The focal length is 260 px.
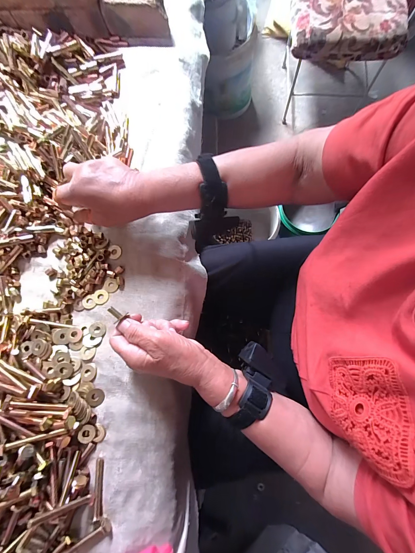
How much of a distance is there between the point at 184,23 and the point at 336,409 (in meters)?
0.677

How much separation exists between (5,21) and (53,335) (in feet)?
1.737

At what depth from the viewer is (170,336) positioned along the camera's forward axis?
28.7 cm

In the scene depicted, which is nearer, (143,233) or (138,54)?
(143,233)

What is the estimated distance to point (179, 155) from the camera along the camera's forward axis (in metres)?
0.438

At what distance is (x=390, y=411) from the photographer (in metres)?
0.196

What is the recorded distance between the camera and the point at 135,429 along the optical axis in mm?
322

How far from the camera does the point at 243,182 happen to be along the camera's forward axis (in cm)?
32.6

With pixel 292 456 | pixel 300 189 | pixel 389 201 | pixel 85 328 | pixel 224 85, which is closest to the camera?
pixel 389 201

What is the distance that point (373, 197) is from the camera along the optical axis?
0.764 feet

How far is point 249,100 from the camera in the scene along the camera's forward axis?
3.477 ft

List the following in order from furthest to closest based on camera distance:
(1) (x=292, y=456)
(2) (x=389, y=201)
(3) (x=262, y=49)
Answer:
(3) (x=262, y=49)
(1) (x=292, y=456)
(2) (x=389, y=201)

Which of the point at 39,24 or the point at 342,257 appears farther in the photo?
the point at 39,24

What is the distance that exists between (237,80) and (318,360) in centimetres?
101.2

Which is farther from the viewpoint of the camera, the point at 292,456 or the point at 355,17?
the point at 355,17

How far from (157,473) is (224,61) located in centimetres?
106.9

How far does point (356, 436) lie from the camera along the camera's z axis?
0.688 ft

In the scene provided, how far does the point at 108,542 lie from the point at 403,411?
0.352 metres

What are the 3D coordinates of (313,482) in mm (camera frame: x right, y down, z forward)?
(117, 227, 258)

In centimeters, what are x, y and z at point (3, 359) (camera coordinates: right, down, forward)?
(-26.7, 11.3, 36.0)

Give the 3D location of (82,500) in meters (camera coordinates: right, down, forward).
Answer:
(-0.140, 0.257, 0.292)

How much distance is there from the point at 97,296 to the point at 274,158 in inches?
12.03

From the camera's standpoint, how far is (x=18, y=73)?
456 millimetres
